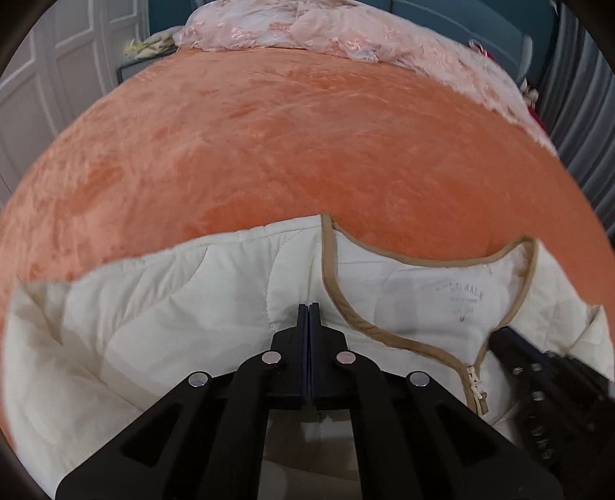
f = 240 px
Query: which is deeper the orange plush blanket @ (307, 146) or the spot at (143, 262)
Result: orange plush blanket @ (307, 146)
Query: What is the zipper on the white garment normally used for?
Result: Fastening and opening the garment.
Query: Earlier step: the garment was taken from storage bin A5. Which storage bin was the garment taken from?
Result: Bin A5
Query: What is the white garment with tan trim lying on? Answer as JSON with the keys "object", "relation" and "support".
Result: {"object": "white garment with tan trim", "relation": "on", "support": "orange bedspread"}
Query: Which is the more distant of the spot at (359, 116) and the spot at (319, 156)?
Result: spot at (359, 116)
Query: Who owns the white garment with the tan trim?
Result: Can't tell from the photo.
